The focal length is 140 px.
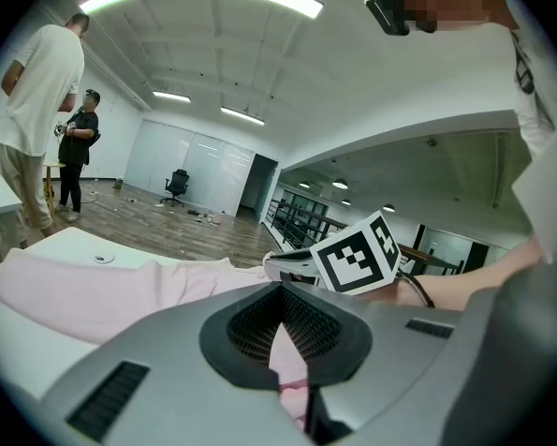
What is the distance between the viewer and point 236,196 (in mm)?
4839

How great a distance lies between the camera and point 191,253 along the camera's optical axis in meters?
1.709

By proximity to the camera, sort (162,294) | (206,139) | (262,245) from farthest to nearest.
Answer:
(206,139) → (262,245) → (162,294)

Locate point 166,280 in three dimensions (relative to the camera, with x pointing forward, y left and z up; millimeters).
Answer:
(394, 381, -201)

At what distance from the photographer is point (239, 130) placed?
4.310 meters

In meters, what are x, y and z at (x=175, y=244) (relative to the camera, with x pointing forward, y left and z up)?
(1.749, 1.455, -0.314)

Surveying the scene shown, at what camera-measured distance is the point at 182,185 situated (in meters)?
3.720

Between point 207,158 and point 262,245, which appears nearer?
point 262,245

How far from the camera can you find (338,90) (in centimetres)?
173.9

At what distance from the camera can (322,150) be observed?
2546 millimetres

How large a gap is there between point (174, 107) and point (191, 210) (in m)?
3.924

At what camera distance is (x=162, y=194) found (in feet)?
13.161

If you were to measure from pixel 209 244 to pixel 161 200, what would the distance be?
2.559 m

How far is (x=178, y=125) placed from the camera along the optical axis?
3.669 m

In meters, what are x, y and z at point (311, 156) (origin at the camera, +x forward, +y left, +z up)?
(2.959, -0.744, 1.493)

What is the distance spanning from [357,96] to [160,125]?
593.6cm

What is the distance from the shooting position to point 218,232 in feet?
9.219

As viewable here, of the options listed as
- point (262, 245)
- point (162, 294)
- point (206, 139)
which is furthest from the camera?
point (206, 139)

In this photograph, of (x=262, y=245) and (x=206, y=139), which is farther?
(x=206, y=139)

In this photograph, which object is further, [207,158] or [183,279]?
[207,158]

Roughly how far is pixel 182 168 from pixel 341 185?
17.763 ft

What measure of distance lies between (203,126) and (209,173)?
1742 mm

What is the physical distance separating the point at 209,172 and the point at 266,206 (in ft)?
7.678
